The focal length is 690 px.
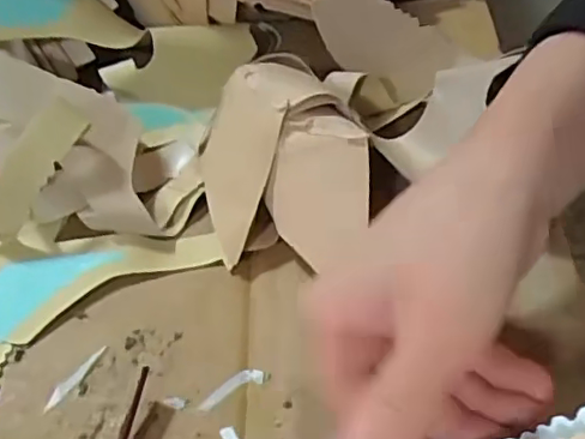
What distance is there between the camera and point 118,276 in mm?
310

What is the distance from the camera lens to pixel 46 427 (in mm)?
270

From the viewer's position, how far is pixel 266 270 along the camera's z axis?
311 millimetres

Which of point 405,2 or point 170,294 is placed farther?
point 405,2

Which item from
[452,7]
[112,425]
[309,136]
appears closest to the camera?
[112,425]

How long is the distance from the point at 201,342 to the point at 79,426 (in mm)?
58

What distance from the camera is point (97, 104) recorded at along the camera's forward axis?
1.155 feet

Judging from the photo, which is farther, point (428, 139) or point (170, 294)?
point (428, 139)

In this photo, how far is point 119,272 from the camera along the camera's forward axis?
0.311 meters

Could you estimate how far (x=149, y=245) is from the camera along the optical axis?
1.051ft

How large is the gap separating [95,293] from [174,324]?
39 mm

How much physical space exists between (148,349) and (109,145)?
0.105 meters

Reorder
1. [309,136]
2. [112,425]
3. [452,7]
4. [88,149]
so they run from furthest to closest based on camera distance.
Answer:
1. [452,7]
2. [88,149]
3. [309,136]
4. [112,425]

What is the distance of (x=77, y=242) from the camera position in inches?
12.59

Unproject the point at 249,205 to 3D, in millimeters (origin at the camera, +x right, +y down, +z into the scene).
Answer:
(-19, -6, 304)

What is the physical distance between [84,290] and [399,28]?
0.676ft

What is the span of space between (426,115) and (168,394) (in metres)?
0.181

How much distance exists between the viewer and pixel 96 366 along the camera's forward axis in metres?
0.285

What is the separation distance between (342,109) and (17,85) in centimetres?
15.8

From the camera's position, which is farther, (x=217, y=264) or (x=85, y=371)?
(x=217, y=264)

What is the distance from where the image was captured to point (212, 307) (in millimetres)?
303

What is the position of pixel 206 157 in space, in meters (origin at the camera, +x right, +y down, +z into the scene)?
(-0.041, -0.029, 0.332)

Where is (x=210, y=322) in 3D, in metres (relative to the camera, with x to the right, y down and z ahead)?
(-0.036, 0.045, 0.299)
